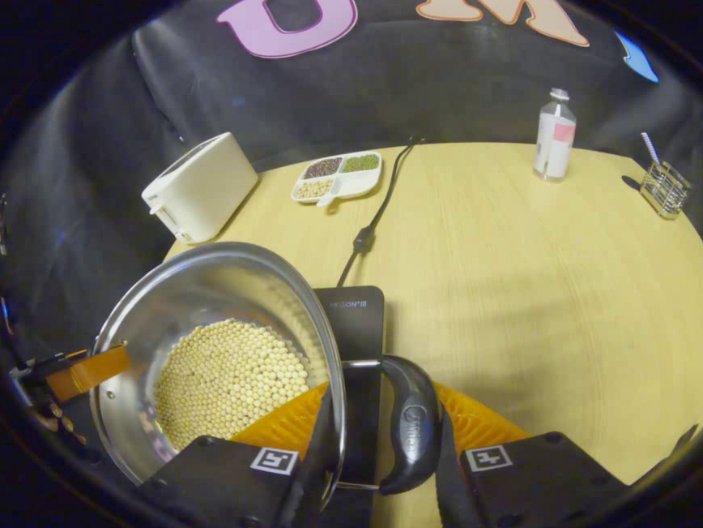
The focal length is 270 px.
From where the camera stands, is the black induction cooktop located at x=354, y=319 or the small bottle located at x=555, y=136 closer?
the black induction cooktop
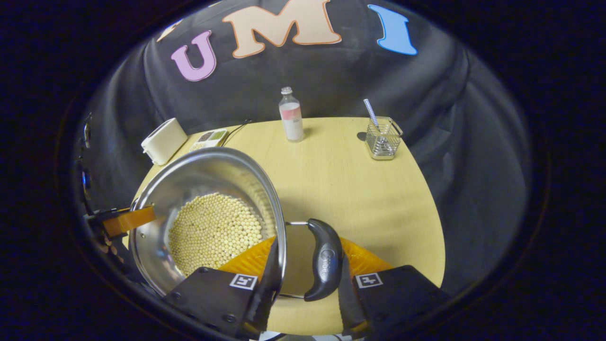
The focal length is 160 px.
From where the camera stands, is pixel x=210, y=97 or the straw located at x=371, y=112 closer?
the straw located at x=371, y=112
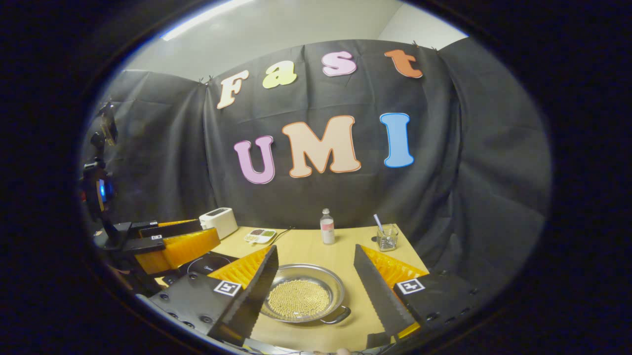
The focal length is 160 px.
From where the camera stands, is pixel x=309, y=218 or pixel x=348, y=299 closer?
pixel x=348, y=299
